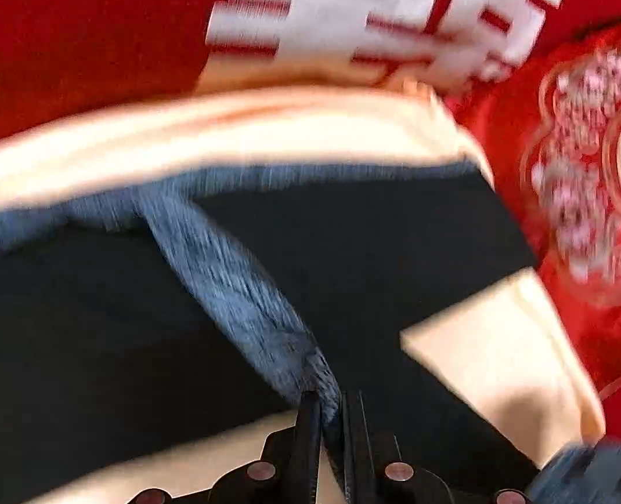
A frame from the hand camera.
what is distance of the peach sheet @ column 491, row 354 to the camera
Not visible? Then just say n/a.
28.2 cm
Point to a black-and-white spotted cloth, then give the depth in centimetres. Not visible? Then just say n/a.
n/a
